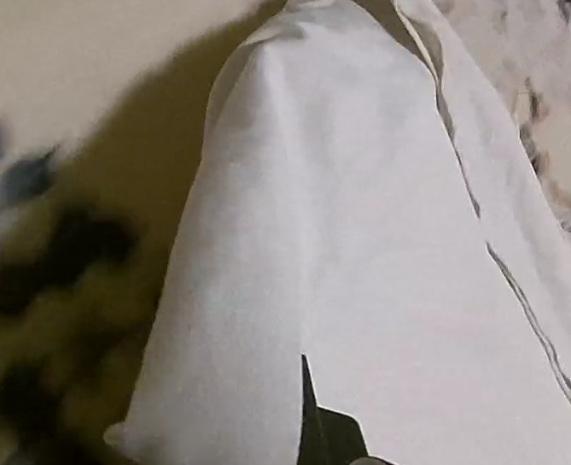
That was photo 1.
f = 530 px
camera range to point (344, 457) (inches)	3.0
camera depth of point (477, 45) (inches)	11.4
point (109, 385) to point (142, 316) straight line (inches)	1.0
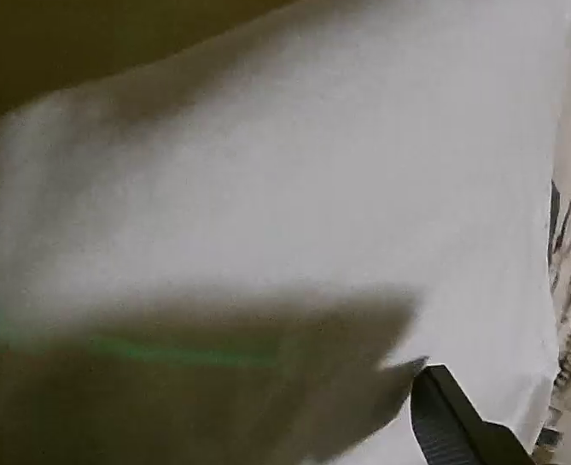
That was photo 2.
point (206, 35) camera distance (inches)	3.4
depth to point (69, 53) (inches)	2.8
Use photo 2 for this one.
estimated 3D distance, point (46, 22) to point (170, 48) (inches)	0.9
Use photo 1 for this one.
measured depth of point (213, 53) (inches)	7.4
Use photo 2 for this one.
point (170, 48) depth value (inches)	3.3
